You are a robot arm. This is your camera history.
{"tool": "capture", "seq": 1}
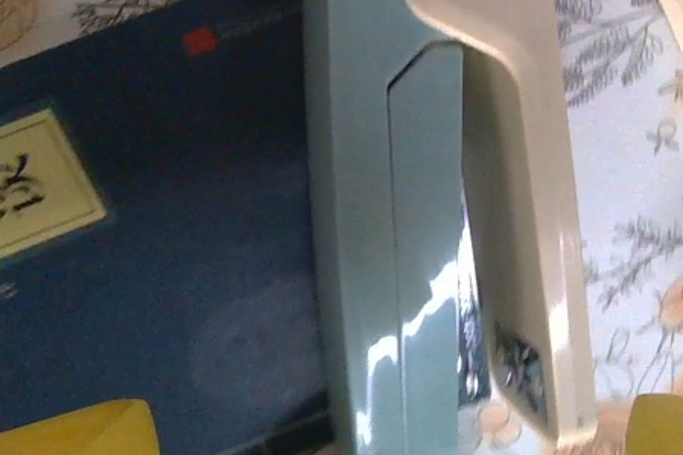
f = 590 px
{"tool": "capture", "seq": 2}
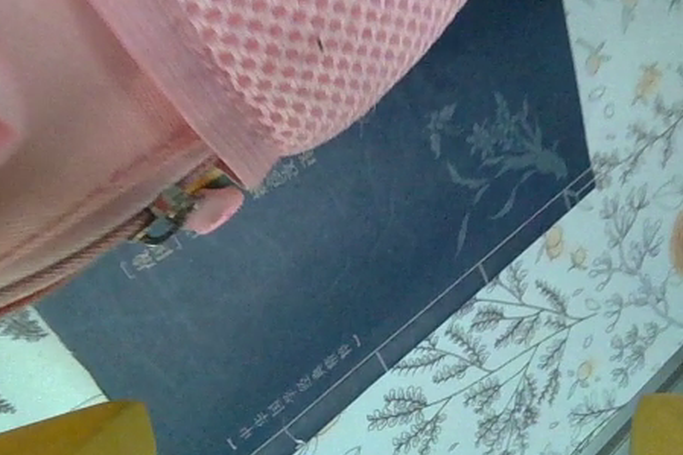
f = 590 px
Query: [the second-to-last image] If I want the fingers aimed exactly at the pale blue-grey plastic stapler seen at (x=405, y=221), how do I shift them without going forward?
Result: Right by 0.3 centimeters, up by 1.2 centimeters
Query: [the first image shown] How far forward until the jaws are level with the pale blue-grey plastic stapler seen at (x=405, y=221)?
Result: Roughly 4.7 centimeters
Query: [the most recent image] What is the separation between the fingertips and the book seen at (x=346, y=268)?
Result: Roughly 9.2 centimeters
